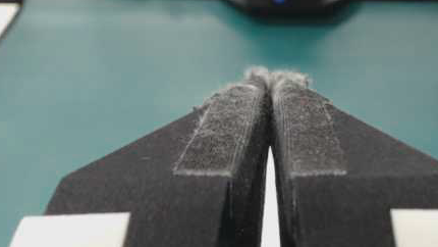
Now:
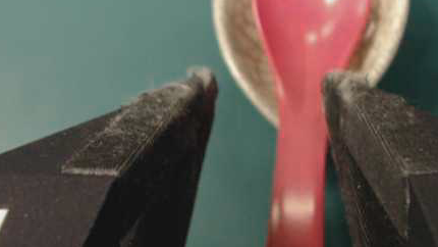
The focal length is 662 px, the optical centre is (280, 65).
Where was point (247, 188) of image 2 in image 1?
out of view
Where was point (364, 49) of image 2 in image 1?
out of view
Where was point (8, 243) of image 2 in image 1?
on the gripper
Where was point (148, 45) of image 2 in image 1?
out of view
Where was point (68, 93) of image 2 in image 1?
out of view
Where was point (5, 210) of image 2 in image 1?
on the gripper
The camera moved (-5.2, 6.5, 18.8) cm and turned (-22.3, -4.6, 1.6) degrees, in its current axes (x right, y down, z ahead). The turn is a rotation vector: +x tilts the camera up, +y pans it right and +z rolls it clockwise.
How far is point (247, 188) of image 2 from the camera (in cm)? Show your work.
In image 1: out of view, so can't triangulate
Depth by eye: about 20.5 cm
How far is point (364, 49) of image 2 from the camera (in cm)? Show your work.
In image 1: out of view, so can't triangulate
Depth by eye: about 21.0 cm
